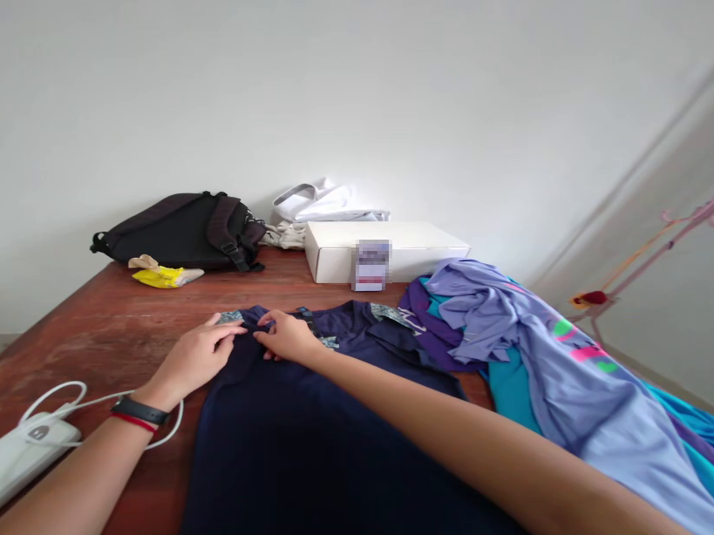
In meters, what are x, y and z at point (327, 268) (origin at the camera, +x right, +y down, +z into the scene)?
(-0.068, 0.003, 0.619)

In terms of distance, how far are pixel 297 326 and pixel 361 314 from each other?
0.584ft

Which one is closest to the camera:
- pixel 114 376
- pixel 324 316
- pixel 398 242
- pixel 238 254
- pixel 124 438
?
pixel 124 438

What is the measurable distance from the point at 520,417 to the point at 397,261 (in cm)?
36.5

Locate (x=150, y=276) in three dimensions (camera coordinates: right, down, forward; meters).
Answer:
(-0.470, 0.026, 0.527)

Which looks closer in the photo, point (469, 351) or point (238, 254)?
point (469, 351)

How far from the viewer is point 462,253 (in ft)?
2.26

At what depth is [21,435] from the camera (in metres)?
0.20

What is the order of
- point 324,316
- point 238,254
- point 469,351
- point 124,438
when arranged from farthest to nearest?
point 238,254, point 324,316, point 469,351, point 124,438

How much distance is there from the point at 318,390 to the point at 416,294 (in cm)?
34.5

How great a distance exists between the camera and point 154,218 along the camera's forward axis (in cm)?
64.0

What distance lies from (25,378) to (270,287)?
45.3 centimetres

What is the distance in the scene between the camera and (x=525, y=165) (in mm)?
1338

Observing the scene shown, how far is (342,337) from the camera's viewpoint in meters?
0.46

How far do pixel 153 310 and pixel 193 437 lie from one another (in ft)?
1.09

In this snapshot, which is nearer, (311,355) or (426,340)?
(311,355)

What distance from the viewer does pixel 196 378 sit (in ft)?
0.94

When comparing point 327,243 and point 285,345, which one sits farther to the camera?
point 327,243

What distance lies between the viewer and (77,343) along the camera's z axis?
0.35 m

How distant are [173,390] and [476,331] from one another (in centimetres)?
46.6

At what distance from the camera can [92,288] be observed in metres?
0.50

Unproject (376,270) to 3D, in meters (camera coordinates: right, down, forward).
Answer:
(0.036, 0.010, 0.606)

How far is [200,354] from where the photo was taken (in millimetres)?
302
